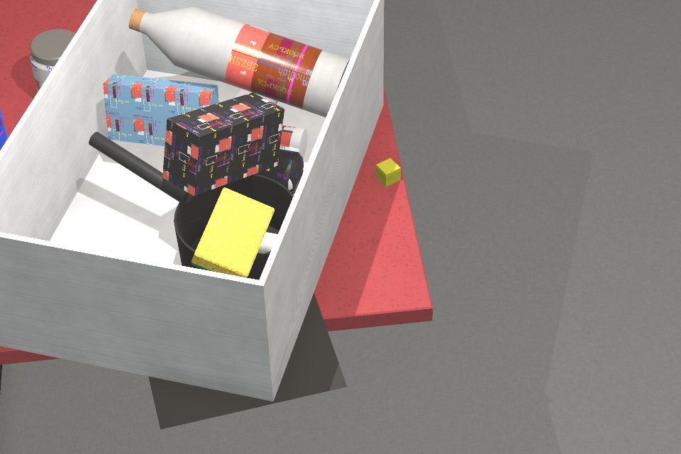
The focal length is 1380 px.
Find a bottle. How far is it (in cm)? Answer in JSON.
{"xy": [245, 56], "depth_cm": 189.8}
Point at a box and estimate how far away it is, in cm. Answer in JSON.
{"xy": [222, 143], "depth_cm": 183.8}
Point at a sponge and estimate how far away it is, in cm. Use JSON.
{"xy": [233, 235], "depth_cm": 178.1}
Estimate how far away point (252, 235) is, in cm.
178.8
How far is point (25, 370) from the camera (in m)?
2.85
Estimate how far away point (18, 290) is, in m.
1.74
